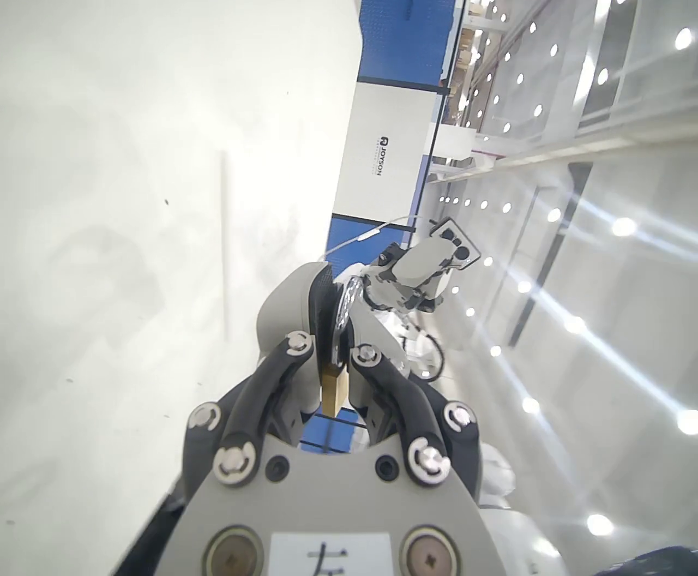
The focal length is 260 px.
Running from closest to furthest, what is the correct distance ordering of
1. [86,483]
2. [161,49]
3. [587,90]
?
[161,49], [86,483], [587,90]

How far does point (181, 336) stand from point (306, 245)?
345mm

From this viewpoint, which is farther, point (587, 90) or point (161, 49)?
point (587, 90)

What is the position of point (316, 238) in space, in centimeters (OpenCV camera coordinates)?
(-5.3, -11.2, 58.5)

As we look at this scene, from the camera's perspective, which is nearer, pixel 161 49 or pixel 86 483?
pixel 161 49

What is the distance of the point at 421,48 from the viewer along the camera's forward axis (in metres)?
2.343

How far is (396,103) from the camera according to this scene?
8.387 ft

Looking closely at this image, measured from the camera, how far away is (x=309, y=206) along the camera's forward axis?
0.470 m

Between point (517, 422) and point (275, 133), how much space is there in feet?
18.339

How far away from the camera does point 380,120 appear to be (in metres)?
2.644

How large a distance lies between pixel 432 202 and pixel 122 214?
6986mm

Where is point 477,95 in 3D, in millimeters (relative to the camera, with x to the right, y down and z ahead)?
(2939, -4121, 5324)

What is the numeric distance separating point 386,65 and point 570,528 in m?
6.184

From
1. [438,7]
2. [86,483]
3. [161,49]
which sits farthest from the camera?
[438,7]

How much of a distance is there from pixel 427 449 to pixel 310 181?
44.3 centimetres

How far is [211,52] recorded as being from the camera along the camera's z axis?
15.7cm

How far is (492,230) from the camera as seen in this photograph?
518.7 cm

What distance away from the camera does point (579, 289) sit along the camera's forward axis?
11.215 feet

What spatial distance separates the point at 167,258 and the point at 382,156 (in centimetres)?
300.3

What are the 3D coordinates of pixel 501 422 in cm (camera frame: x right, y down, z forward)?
(290.5, 240.3, 452.5)

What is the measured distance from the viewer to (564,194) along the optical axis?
12.253 feet

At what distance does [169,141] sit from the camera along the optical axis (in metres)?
0.148

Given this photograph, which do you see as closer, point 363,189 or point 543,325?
point 363,189
